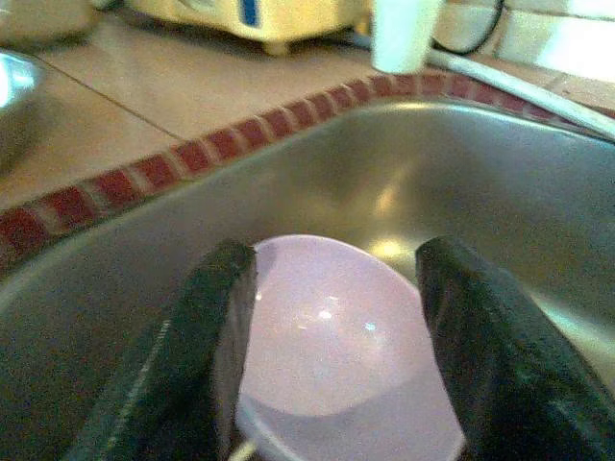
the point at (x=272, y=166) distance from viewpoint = 23 centimeters.
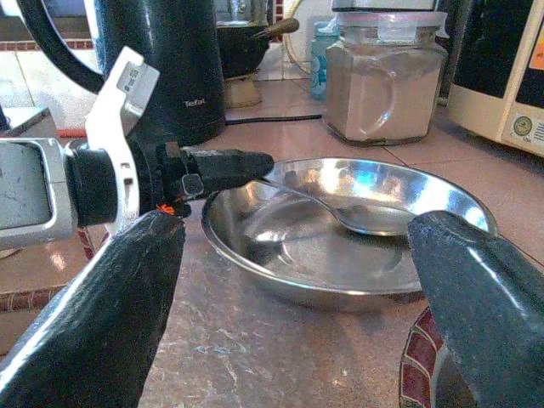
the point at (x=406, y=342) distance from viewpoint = 17 centimeters.
